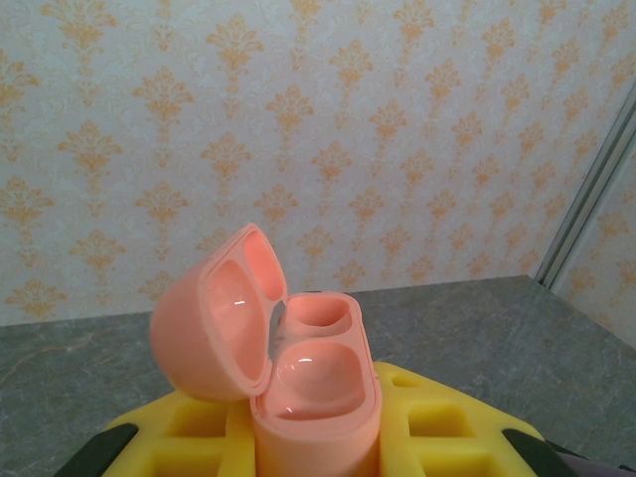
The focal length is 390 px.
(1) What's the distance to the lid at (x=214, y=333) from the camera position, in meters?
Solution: 0.057 m.
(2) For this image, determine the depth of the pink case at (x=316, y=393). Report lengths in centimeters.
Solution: 6.8 cm.
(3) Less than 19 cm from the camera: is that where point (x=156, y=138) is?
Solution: No.
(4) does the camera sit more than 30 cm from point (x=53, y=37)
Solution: Yes.
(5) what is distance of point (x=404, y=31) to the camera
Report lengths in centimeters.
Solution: 47.6 cm.
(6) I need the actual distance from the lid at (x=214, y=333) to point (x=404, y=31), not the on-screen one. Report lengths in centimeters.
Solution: 51.4 cm.
